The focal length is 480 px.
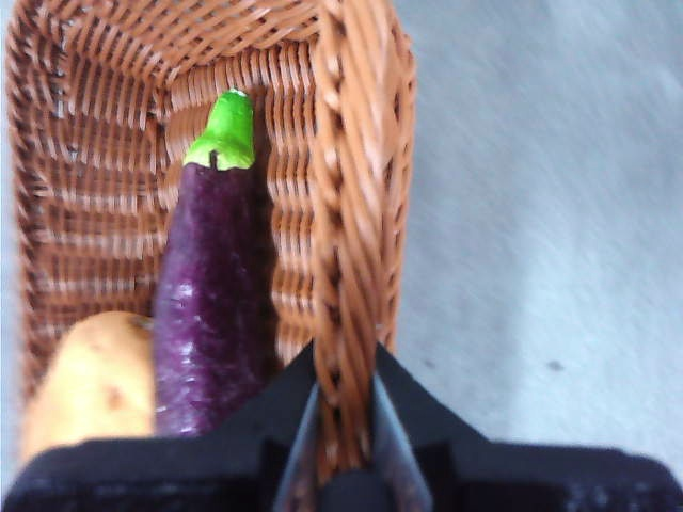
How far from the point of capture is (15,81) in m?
0.204

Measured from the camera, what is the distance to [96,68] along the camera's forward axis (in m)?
0.223

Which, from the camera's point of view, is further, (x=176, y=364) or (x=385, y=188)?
(x=176, y=364)

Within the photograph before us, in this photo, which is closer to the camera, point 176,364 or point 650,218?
point 176,364

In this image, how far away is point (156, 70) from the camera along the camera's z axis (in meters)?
0.229

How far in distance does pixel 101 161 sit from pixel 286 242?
106 mm

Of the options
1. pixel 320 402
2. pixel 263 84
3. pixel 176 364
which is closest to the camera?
pixel 320 402

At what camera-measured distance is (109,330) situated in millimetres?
197

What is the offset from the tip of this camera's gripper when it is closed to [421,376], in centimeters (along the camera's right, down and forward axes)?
(3.3, 2.8, 10.6)

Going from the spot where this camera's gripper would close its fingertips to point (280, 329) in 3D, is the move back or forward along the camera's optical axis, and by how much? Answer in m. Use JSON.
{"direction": "forward", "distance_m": 0.065}

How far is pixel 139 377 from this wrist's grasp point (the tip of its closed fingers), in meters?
0.101

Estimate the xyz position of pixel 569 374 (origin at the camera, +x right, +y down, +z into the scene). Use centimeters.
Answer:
(9.6, 5.3, 21.3)

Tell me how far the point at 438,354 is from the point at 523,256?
0.197ft

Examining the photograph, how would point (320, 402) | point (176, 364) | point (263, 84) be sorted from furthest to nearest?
point (263, 84)
point (176, 364)
point (320, 402)

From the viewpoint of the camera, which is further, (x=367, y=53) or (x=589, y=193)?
(x=589, y=193)

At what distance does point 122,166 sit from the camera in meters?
0.230

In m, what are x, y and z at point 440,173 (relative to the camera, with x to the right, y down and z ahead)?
(0.043, -0.038, 0.227)

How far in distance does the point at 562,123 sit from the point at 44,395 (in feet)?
0.808

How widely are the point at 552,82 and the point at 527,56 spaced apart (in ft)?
0.054

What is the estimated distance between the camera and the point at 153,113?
23.5cm

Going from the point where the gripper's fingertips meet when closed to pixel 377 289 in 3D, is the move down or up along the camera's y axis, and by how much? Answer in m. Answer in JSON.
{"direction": "up", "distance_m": 0.022}

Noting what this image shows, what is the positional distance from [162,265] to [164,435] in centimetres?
5.8

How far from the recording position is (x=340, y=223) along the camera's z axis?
10.8cm

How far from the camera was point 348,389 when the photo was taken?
0.105 metres

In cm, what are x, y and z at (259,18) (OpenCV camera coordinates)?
(-3.5, -9.1, 18.6)

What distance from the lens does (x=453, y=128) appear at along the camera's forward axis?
22.5 centimetres
